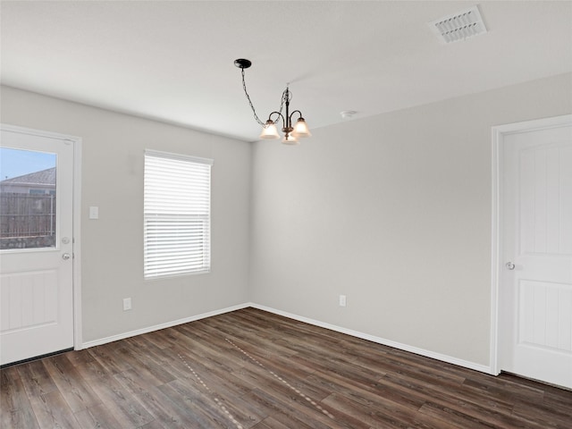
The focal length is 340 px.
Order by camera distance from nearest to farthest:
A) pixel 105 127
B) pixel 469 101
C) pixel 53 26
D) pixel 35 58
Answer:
pixel 53 26 < pixel 35 58 < pixel 469 101 < pixel 105 127

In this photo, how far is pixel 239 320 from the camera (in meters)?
4.50

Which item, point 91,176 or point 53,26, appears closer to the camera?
point 53,26

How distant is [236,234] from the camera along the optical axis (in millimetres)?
5059

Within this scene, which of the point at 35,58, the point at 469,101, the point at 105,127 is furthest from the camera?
the point at 105,127

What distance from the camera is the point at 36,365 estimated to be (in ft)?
10.1

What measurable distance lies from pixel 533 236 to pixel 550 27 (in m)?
1.64

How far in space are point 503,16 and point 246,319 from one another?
406cm

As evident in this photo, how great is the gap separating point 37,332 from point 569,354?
184 inches

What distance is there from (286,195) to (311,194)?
45cm

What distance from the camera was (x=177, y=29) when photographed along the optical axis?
6.88ft

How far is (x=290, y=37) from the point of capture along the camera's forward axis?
2.18 metres

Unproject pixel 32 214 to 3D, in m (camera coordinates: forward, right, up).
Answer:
(3.20, -2.40, 0.00)

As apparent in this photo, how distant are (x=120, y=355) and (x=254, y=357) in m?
1.33

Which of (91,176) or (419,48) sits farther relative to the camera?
(91,176)

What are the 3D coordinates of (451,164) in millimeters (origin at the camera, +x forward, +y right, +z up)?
(3240, 1591, 485)

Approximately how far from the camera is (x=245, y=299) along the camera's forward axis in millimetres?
5188

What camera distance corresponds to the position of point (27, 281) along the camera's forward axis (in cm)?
318

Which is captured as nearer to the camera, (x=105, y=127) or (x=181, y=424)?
(x=181, y=424)

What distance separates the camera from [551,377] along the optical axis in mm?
2779

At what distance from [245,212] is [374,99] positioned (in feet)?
8.64

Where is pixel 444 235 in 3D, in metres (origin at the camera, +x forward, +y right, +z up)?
(3.29, 1.54, -0.20)

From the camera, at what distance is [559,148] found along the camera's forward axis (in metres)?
2.75
